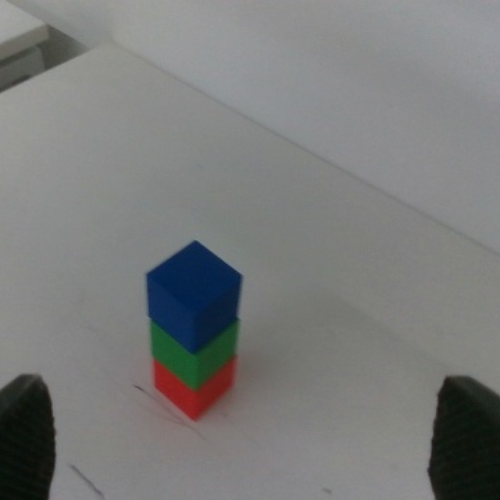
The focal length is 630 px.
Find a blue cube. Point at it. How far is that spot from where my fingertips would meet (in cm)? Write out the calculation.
Where the fingertips would meet: at (243, 421), depth ~ 11.9 cm
Blue cube: at (193, 285), depth ~ 43.5 cm
Ahead = object depth - fingertip depth = 43.5 - 11.9 = 31.6 cm
Right of the fingertips ~ -1.5 cm
Down from the fingertips ~ -0.9 cm
Straight-line distance = sqrt(ahead**2 + right**2 + down**2) = sqrt(31.6**2 + (-1.5)**2 + (-0.9)**2) = 31.6 cm
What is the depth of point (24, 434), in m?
0.101
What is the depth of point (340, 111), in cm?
72.5
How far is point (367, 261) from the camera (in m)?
0.666
